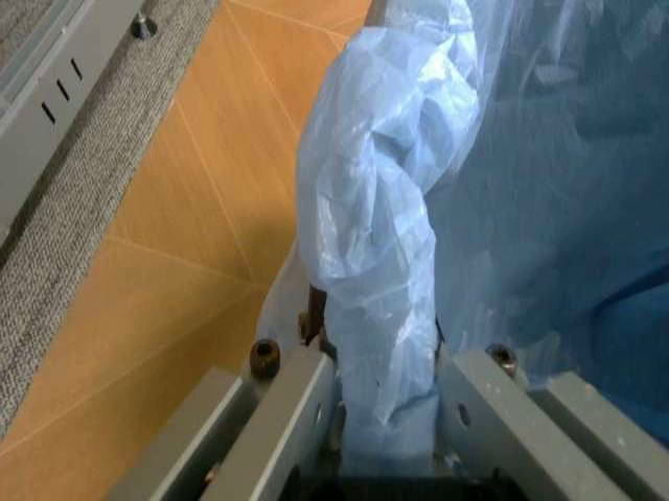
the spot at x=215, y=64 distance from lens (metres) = 0.558
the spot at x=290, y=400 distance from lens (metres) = 0.074
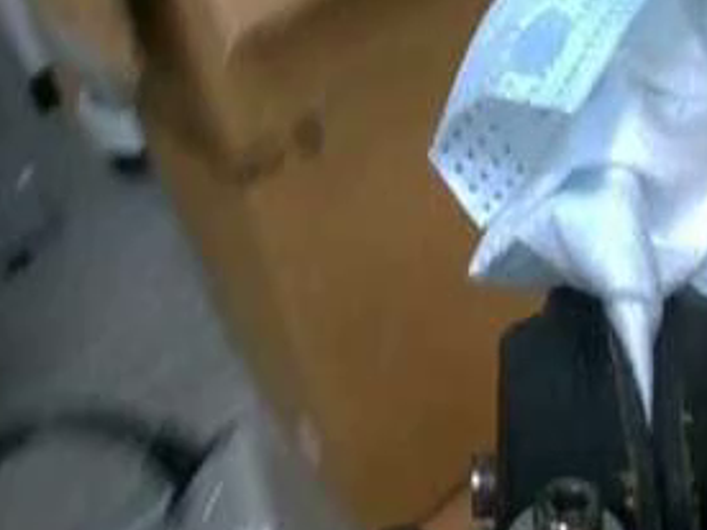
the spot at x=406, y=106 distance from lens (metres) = 0.649
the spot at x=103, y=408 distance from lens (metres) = 1.086
